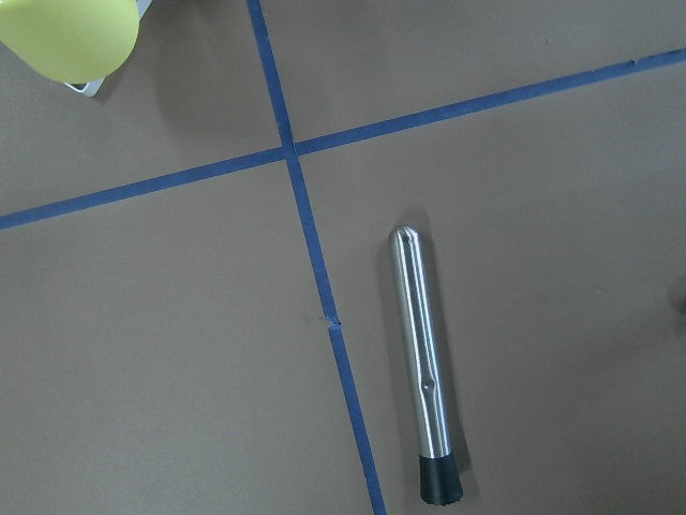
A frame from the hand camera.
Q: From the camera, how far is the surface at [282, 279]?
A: It's about 0.384 metres away.
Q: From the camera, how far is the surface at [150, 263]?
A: It's about 0.383 metres away.
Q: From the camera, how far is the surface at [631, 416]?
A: It's about 0.394 metres away.
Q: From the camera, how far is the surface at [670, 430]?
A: It's about 0.394 metres away.
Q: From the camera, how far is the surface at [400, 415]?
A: It's about 0.393 metres away.
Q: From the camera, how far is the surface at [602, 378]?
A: It's about 0.391 metres away.
